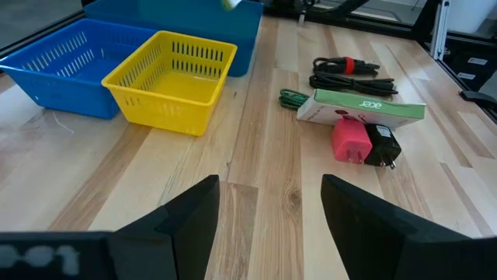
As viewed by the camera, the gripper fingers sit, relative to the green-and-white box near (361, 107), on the left.
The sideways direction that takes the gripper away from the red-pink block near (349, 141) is left.
